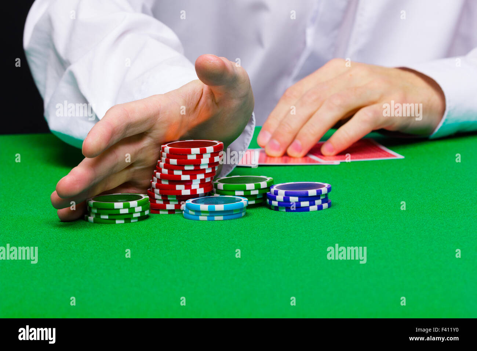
- Sanity check: how long is the red poker chip at (x=185, y=171) really in centimetres? Leave out the unit.
= 4.3
- Sanity check: how long is the blue poker chip at (x=216, y=203) really in centimetres? Leave out the unit.
= 4.0
- Sanity check: how long is the purple poker chip at (x=300, y=188) really in centimetres? Leave out the unit.
= 4.1
